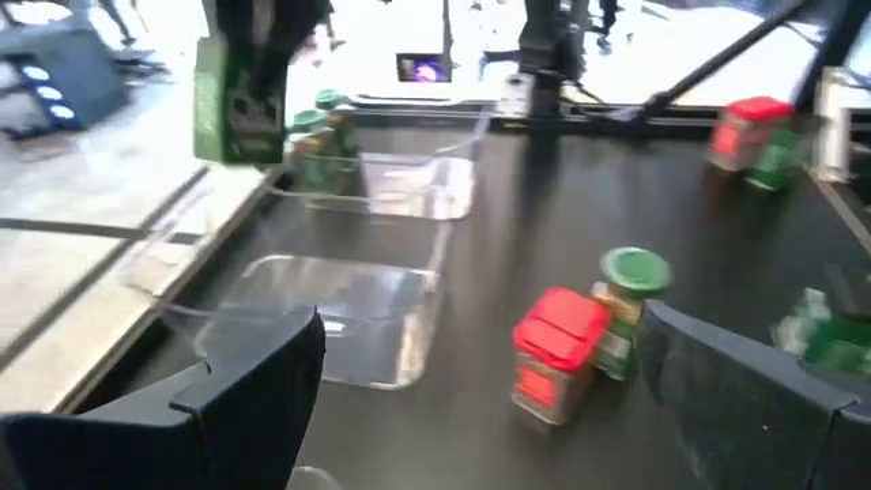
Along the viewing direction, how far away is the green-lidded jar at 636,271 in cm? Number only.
30.8
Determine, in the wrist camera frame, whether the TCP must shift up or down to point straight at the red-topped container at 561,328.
down
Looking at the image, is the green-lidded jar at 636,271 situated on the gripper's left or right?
right
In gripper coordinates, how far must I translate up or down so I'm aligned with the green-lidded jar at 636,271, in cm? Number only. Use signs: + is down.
6.4
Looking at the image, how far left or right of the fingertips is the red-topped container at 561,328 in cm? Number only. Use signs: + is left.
-7.4
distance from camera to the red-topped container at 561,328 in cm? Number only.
30.6
